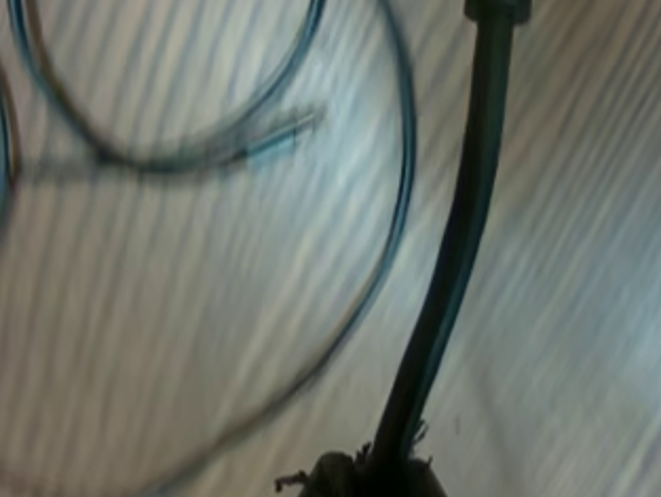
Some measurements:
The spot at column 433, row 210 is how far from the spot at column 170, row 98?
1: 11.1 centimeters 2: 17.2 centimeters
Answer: 1
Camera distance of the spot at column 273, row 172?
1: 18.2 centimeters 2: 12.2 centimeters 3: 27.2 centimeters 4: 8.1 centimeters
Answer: 3
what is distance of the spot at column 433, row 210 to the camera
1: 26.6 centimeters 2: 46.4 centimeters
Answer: 1
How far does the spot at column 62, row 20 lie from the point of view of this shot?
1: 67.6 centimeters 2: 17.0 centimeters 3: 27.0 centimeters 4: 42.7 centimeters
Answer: 3
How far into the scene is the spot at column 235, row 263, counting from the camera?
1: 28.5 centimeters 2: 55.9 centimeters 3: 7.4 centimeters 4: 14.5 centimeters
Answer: 1
